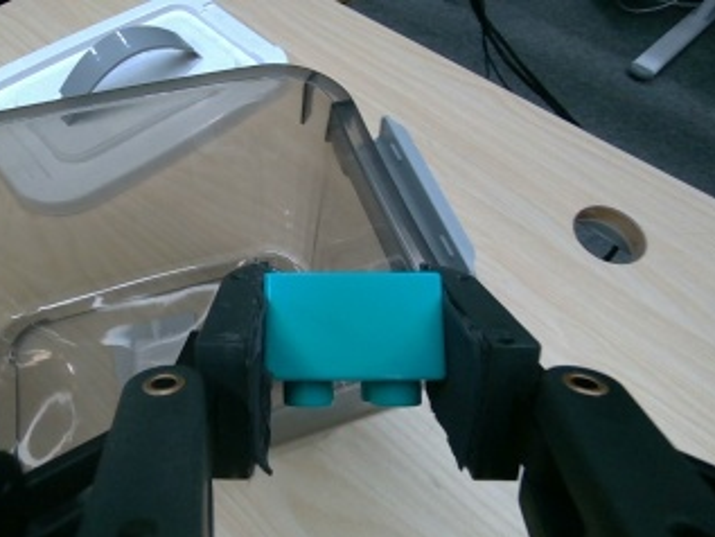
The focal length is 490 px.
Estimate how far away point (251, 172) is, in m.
0.271
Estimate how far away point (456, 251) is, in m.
0.189
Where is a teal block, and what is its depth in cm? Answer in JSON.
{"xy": [355, 321], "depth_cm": 8.8}
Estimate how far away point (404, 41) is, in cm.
44.8
